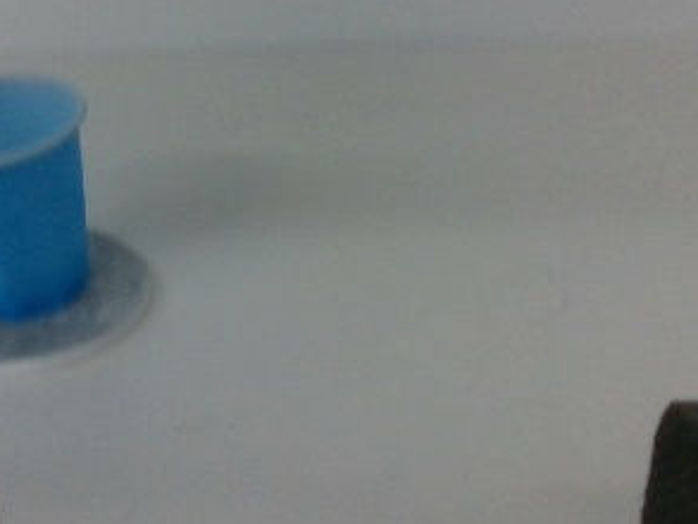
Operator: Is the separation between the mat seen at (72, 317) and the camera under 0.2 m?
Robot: Nope
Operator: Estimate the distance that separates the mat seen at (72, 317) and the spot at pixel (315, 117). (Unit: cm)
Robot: approx 19.8 cm
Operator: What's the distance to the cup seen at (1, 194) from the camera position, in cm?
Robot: Close to 36.3 cm.
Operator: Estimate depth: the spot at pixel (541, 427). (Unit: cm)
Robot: Roughly 36.3 cm.
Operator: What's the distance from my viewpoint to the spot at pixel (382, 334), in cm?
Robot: I'd say 40.4 cm.
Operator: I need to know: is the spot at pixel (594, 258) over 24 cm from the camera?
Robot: Yep
